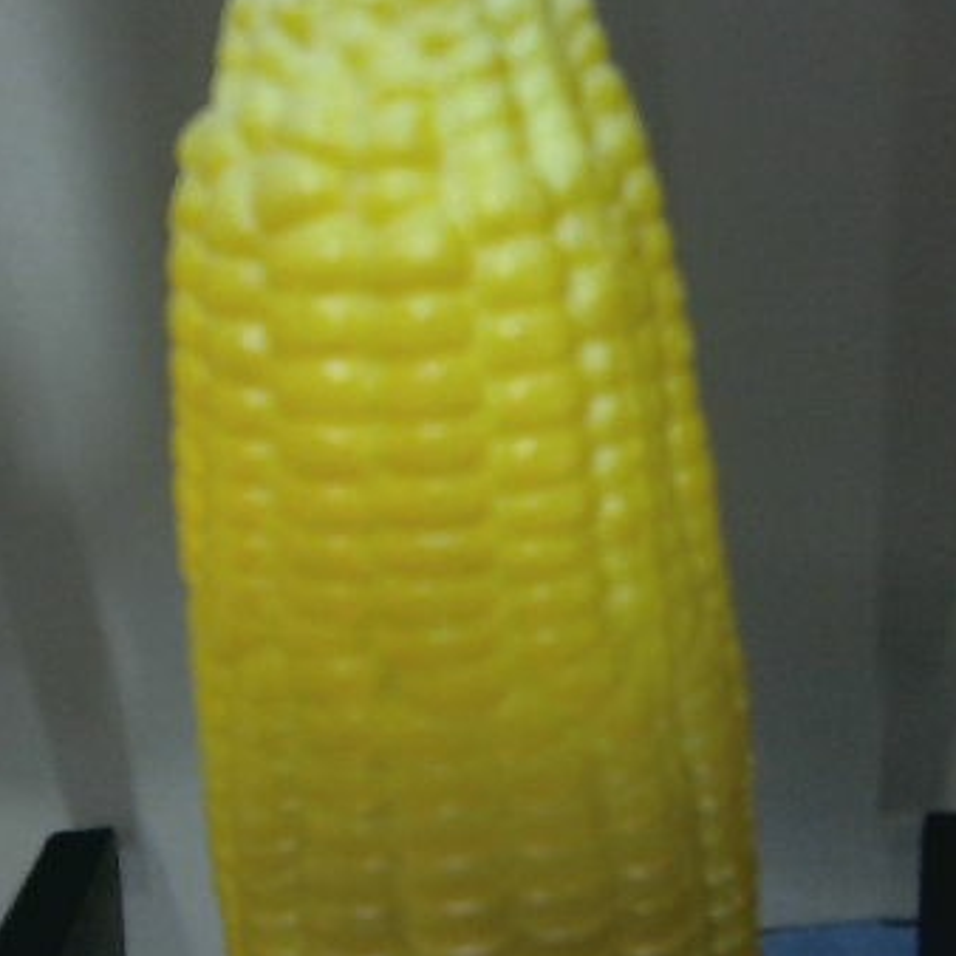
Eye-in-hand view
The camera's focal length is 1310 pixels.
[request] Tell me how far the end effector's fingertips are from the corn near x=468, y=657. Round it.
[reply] The fingertips are 8 centimeters from the corn near x=468, y=657.
